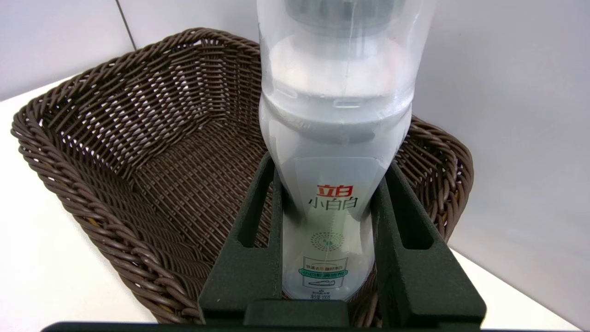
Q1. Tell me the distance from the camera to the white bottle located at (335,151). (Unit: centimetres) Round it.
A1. I'd say 8cm.

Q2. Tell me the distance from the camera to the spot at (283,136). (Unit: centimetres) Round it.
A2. I'd say 8cm.

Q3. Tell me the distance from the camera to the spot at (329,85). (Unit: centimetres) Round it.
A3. I'd say 7cm.

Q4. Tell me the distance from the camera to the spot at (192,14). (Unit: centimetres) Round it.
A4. I'd say 35cm.

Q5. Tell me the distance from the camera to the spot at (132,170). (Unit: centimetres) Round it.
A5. I'd say 29cm.

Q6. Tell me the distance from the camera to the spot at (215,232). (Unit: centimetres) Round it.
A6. I'd say 26cm.

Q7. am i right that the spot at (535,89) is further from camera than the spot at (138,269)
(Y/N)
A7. Y

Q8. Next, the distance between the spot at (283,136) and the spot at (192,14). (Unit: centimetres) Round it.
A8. They're about 34cm apart.

